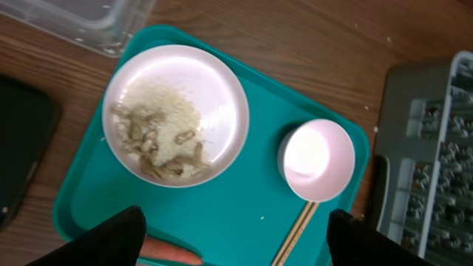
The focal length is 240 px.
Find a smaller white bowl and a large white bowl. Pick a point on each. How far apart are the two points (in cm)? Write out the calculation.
Smaller white bowl: at (315, 152), depth ≈ 39.1 cm
Large white bowl: at (179, 66), depth ≈ 32.4 cm
Gap across the image ≈ 23.9 cm
Depth gap = 39.1 - 32.4 = 6.7 cm
Straight-line distance = sqrt(gap across the image^2 + depth gap^2) = sqrt(23.9^2 + 6.7^2) = 24.8 cm
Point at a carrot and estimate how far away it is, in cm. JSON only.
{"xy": [158, 250], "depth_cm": 31.2}
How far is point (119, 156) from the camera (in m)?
0.30
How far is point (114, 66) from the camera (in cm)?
31.1
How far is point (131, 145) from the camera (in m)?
0.31
